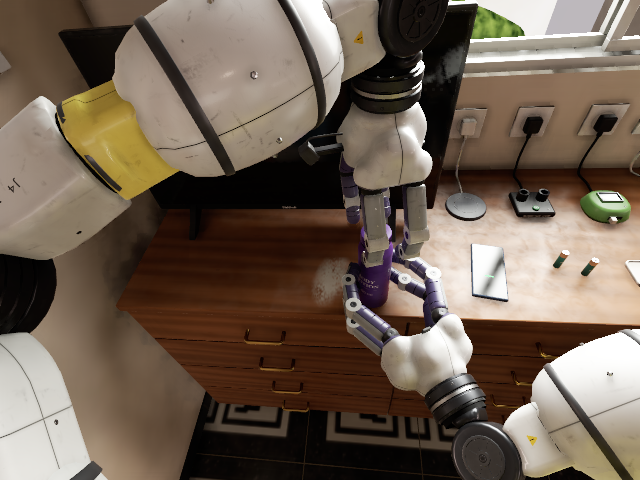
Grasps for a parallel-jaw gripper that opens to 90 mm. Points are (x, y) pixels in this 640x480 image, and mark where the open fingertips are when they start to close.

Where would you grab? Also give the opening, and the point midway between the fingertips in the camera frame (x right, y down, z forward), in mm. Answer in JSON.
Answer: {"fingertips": [[550, 255], [569, 266]], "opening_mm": 41, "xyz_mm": [525, 46, 744]}

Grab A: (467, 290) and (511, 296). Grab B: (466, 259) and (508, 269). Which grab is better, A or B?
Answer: B

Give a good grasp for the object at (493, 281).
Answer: [[466, 267], [509, 274]]

